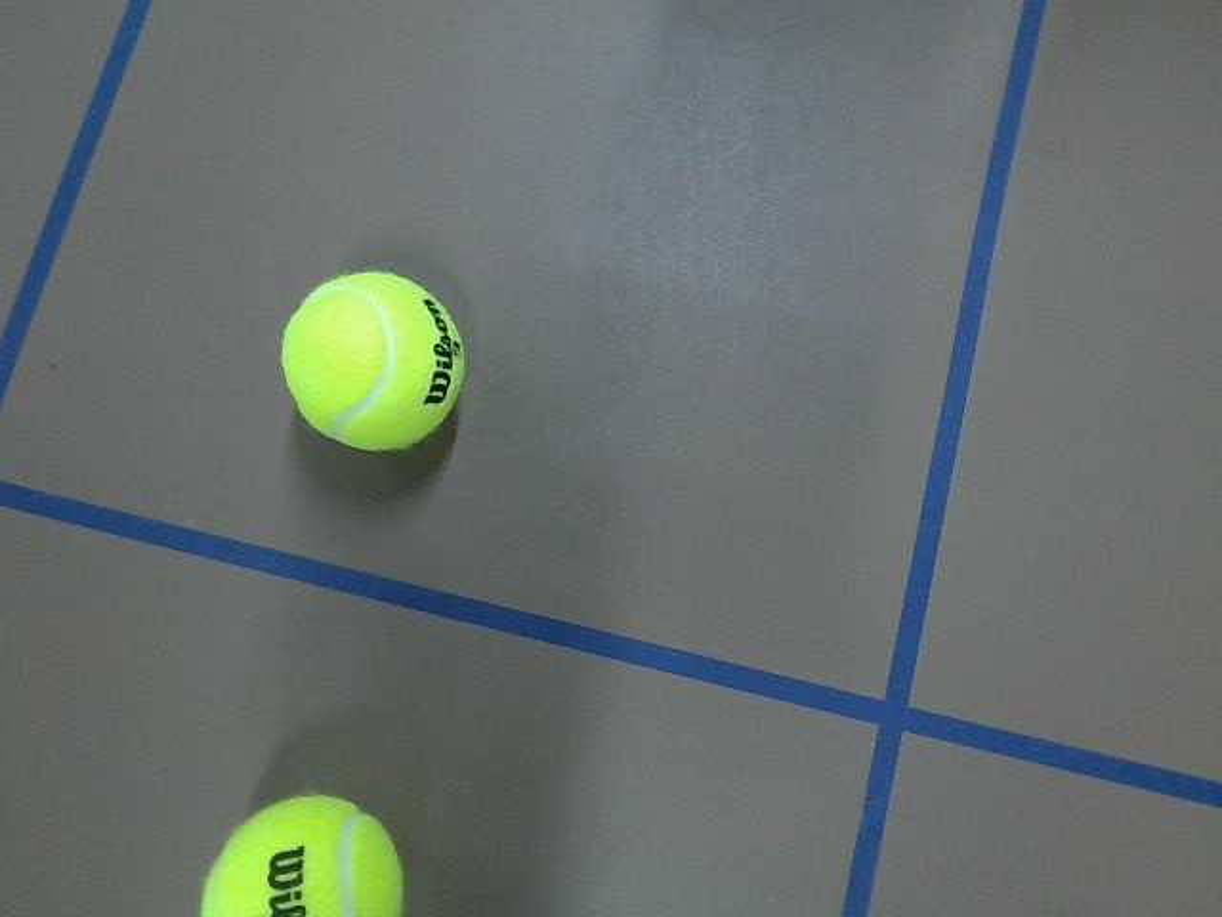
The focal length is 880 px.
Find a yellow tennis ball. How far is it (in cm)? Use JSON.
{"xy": [371, 354], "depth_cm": 31.7}
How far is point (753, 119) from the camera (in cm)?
40.1
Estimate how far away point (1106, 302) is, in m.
0.39
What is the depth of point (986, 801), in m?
0.36
